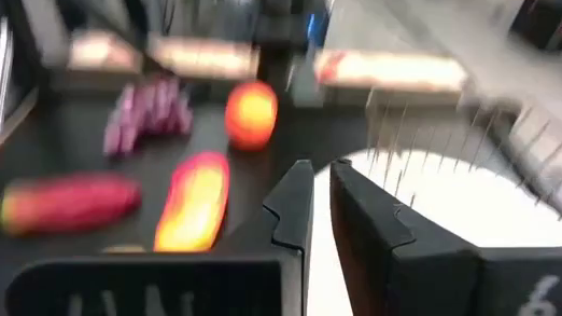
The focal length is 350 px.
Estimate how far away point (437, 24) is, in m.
2.933
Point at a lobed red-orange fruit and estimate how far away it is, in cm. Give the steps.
Location: (252, 100)
Edges: (225, 115), (276, 115)
Apparent span = 276 − 225 = 51 px
Actual span ≈ 6.4 cm
Depth = focal length × actual span / apparent span = 350 × 6.4 / 51 = 43.9 cm
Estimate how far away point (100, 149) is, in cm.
42.9
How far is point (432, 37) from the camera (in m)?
2.736
